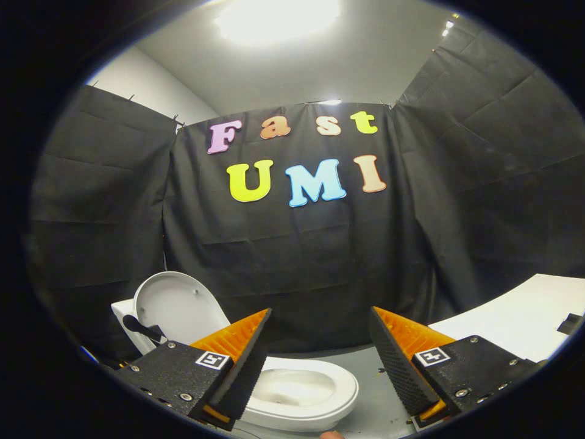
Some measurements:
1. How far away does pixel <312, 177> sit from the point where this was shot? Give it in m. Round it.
Pixel <312, 177> sits about 1.31 meters away.
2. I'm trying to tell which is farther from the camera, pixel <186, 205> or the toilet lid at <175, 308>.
It's pixel <186, 205>.
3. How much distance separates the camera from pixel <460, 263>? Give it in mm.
Approximately 678 millimeters.
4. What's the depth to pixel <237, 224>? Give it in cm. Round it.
127 centimeters or so.
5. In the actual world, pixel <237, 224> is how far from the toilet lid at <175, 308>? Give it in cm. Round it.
Around 86 centimeters.
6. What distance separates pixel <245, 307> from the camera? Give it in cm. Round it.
Roughly 115 centimeters from the viewpoint.
